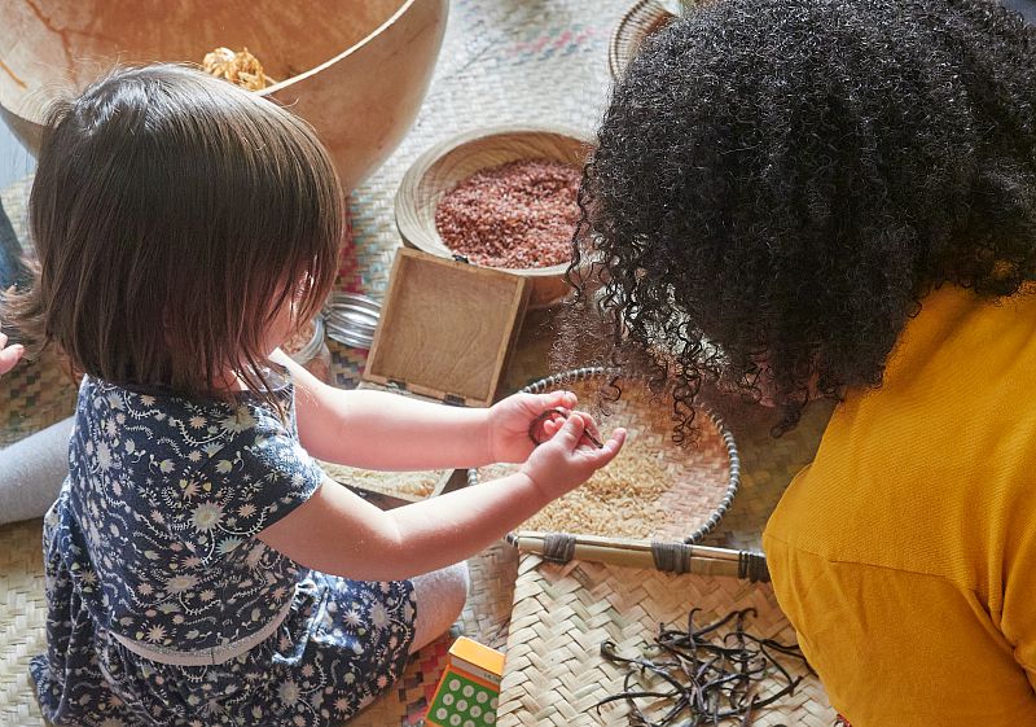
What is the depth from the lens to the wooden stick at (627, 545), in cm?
120.4
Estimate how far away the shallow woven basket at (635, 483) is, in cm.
142.1
